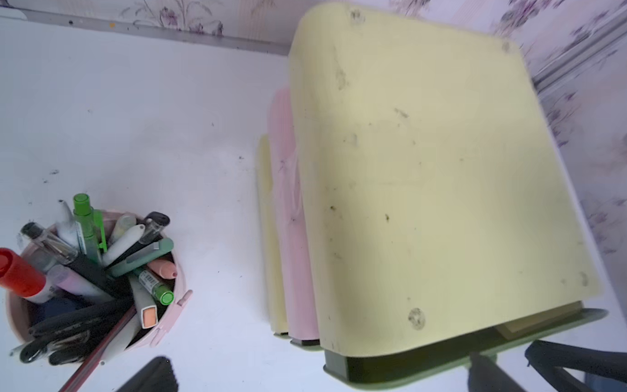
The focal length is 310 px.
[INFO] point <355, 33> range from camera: 19 centimetres
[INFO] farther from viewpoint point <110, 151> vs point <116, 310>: point <110, 151>
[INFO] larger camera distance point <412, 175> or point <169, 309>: point <169, 309>
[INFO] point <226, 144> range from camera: 39 centimetres
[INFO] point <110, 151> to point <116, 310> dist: 19 centimetres
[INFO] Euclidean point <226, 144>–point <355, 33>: 24 centimetres
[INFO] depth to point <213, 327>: 32 centimetres
